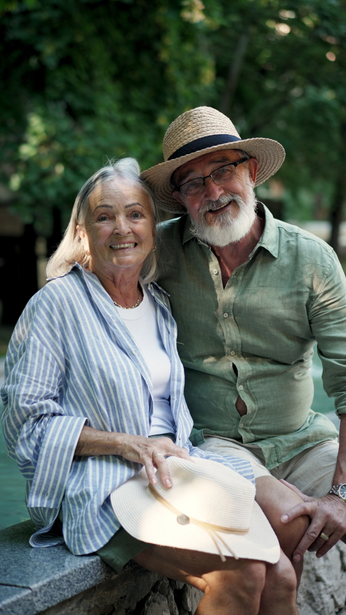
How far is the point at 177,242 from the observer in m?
2.87

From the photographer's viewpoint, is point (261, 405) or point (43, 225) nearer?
point (261, 405)

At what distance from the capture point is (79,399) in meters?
2.18

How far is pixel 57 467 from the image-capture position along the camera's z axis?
2.07 meters

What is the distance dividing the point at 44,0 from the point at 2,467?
4.86m

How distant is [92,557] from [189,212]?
1.43 meters

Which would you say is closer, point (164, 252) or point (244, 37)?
point (164, 252)

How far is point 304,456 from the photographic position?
8.84 feet

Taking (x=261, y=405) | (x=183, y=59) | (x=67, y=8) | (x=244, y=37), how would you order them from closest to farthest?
(x=261, y=405), (x=67, y=8), (x=183, y=59), (x=244, y=37)

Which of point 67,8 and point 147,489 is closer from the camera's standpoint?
point 147,489

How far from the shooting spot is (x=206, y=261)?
2.76 m

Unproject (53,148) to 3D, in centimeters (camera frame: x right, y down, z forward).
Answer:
(-127, -170, 675)

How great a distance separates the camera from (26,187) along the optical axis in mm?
6914

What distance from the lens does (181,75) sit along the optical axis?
775cm

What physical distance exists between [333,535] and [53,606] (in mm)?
1006

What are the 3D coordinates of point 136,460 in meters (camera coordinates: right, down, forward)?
(-0.12, 0.49, 2.04)

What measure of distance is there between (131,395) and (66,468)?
1.06 feet

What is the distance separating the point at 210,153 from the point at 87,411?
116 cm

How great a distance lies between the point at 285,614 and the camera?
1959 mm

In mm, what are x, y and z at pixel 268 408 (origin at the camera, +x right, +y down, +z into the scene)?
(401, 424, 2656)

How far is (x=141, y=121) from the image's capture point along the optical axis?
7520mm

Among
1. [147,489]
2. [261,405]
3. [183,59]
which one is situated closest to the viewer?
[147,489]

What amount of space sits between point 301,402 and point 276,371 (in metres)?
0.19
